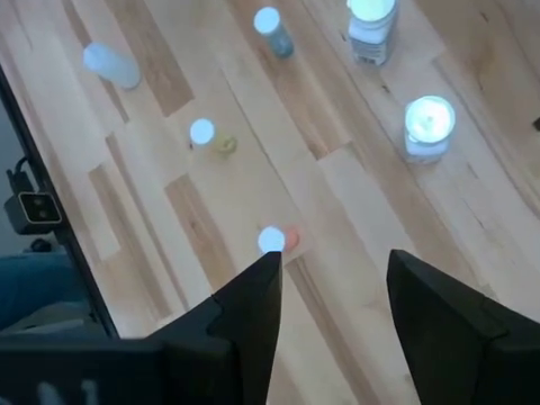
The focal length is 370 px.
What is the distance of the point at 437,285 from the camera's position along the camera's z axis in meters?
0.077

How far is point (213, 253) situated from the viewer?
1.424ft

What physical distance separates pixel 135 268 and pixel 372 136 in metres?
0.327

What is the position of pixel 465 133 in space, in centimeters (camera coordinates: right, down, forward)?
(19.7, -7.0, 35.1)

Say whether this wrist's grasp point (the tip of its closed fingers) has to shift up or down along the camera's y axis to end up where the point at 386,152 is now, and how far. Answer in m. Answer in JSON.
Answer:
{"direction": "up", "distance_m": 0.072}

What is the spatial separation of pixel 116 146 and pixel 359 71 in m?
0.316

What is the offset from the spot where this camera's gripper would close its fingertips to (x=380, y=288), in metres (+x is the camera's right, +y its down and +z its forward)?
(0.096, 0.070, 0.263)

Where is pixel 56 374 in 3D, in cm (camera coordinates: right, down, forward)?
(-2.1, 1.7, 3.7)

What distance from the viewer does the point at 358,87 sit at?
0.389 metres

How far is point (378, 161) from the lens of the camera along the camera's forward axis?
37.8 cm

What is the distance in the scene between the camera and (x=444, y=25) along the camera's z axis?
36.3 centimetres

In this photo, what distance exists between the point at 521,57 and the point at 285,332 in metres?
0.374

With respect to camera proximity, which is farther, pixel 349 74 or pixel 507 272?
pixel 349 74

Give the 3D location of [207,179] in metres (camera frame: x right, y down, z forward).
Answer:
(-0.073, -0.027, 0.442)

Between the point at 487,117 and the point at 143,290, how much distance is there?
17.16 inches

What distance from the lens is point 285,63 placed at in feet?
1.370

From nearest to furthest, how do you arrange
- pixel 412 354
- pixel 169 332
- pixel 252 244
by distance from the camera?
pixel 169 332 → pixel 412 354 → pixel 252 244

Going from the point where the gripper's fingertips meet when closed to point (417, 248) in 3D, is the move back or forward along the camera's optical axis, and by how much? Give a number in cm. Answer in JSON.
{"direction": "forward", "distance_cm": 25.4}

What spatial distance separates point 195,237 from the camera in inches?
17.43

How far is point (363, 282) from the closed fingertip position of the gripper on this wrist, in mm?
288

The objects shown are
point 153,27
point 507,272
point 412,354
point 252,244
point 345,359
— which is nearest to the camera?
point 412,354

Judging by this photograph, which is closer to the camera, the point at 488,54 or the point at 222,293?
the point at 222,293

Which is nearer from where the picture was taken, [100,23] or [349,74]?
[349,74]

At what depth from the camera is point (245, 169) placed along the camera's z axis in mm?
426

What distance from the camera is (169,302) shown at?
450 millimetres

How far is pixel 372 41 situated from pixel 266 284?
31.6 cm

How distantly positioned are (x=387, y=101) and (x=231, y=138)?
0.180 metres
